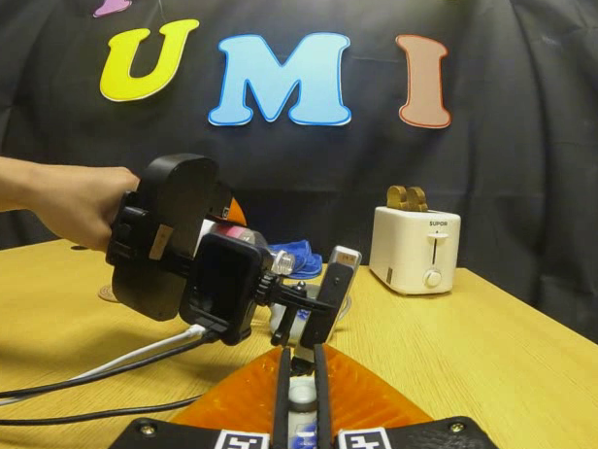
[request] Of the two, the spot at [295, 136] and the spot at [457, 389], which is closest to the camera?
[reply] The spot at [457, 389].
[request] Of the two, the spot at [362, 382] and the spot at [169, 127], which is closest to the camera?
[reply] The spot at [362, 382].
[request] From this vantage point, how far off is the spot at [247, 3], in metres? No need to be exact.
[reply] Approximately 0.68 meters.
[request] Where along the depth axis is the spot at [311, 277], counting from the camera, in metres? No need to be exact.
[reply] Approximately 0.63 meters.
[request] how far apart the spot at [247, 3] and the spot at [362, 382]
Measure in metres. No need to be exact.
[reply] Approximately 1.00 meters.
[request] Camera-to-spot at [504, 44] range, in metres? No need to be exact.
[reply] Approximately 0.63 meters.
